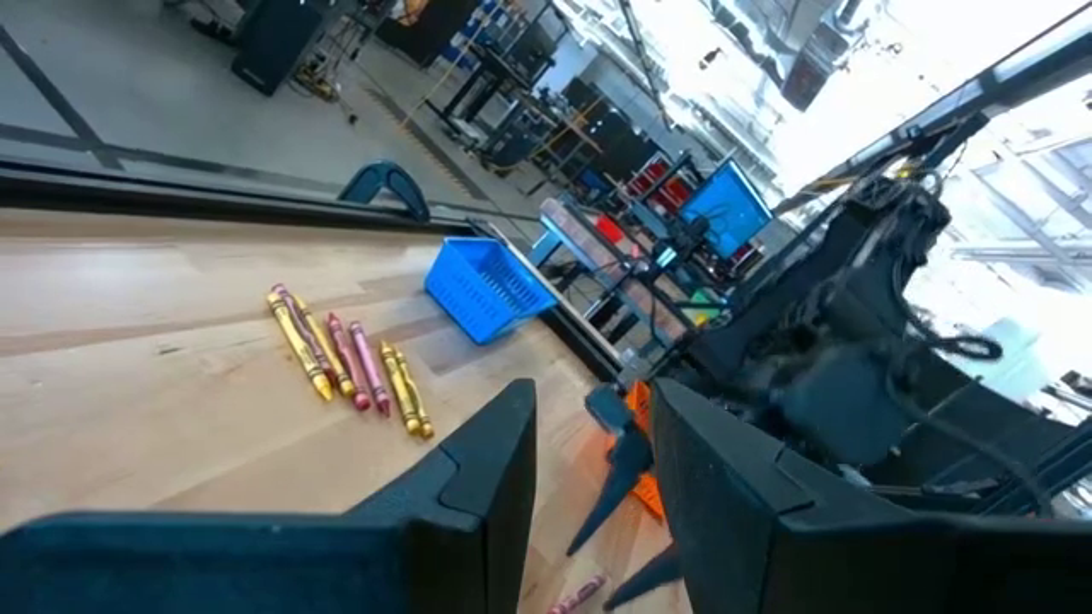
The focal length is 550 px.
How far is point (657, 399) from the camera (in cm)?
9.7
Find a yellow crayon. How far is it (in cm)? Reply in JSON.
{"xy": [316, 376], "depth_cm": 35.1}
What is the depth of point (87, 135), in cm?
173.0
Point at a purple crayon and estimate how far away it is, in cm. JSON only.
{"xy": [381, 394], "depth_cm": 38.2}
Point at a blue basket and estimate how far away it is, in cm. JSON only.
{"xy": [483, 287], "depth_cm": 54.8}
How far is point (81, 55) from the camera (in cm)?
203.1
